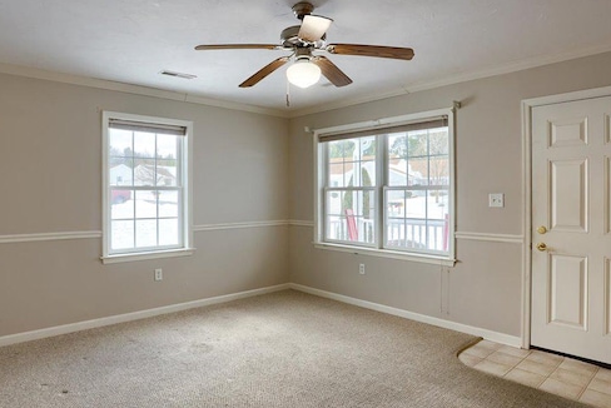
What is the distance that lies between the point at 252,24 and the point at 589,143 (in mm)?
2644

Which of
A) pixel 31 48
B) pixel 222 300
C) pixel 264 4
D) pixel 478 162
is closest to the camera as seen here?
pixel 264 4

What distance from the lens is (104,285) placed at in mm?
4125

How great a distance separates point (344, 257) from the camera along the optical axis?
502 cm

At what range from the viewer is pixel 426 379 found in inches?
117

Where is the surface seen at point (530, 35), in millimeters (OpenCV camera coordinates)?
(1568, -1177, 2966)

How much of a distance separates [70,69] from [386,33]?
273 centimetres

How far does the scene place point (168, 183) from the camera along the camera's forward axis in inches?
183

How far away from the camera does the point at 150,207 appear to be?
4518 millimetres

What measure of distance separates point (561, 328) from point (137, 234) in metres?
4.01

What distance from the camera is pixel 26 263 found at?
3.68 m

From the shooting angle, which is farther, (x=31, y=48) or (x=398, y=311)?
(x=398, y=311)

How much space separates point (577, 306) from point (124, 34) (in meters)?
3.92

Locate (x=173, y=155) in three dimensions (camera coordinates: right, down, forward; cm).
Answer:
(-148, -54, 469)

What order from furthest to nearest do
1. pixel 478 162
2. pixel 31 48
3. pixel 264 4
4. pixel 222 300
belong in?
pixel 222 300, pixel 478 162, pixel 31 48, pixel 264 4

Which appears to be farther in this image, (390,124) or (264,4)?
(390,124)

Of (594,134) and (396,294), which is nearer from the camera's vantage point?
(594,134)

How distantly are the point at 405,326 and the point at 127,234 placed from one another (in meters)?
2.96

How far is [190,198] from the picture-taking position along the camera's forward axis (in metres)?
4.73

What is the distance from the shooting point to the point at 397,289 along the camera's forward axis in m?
4.50

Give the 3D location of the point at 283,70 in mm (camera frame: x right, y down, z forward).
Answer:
(-195, -1174, 3700)

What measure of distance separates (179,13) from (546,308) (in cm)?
352

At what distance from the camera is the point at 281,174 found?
5.64 metres
